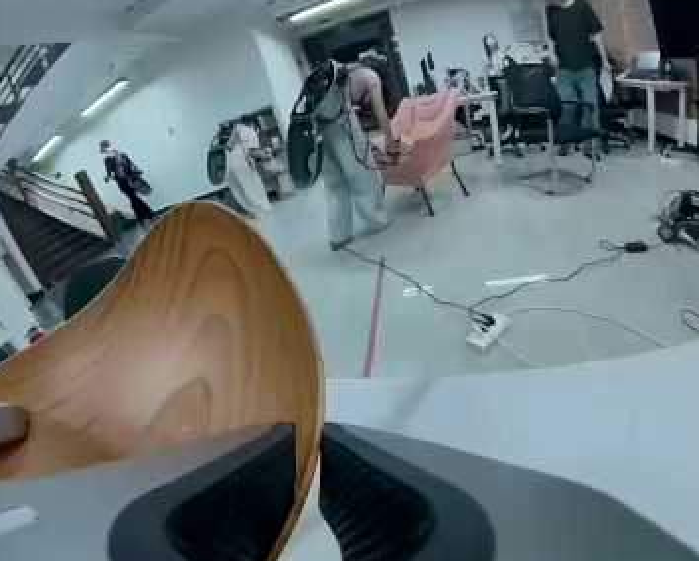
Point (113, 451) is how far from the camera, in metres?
0.140
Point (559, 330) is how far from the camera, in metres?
1.045
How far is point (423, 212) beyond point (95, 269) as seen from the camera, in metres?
1.740
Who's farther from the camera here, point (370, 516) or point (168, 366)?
point (168, 366)
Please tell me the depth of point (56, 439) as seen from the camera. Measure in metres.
0.129
